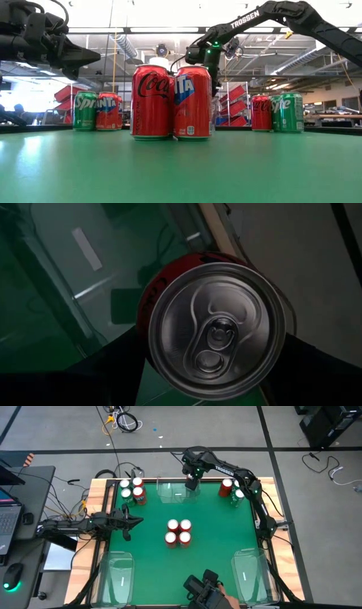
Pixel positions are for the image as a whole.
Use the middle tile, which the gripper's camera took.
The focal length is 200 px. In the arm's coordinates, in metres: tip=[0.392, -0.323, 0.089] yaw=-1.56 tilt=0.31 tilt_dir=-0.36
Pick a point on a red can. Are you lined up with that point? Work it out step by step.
Red can: pixel (217, 331)
Spot straight below the gripper: (198, 332)
Gap right in the picture ~ 0.001 m
Gap up in the picture ~ 0.009 m
Picture right, in the arm's axes = (cos(yaw), sin(yaw)) = (cos(-1.56), sin(-1.56)) = (0.011, -1.000)
Picture up, in the arm's axes = (-sin(yaw), cos(yaw)) = (1.000, 0.011)
Move = gap right * picture right + gap up * picture up = 0.001 * (0.011, -1.000) + 0.009 * (1.000, 0.011) = (0.009, -0.001) m
Goal = tip + move = (0.392, -0.323) + (0.009, -0.001) = (0.401, -0.324) m
Distance to move = sqrt(0.009**2 + (-0.001)**2) = 0.009 m
Lined up (within 0.02 m)? 0.009 < 0.02, so yes
